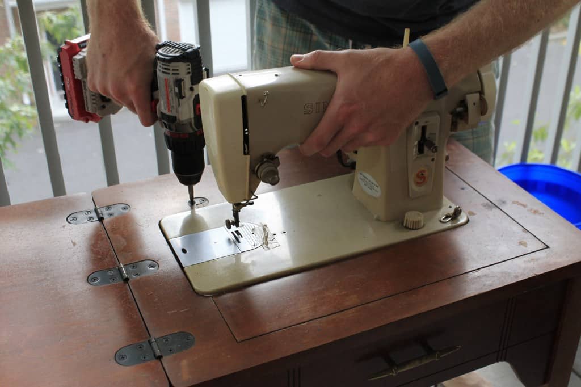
Along the camera's viewing axis, the drawer handle is 1.1 m out.
The distance from the camera to the vintage sewing machine at (315,206) comes out to 1.2 m.
The depth at the table drawer at (441,337) is 1.1 m.
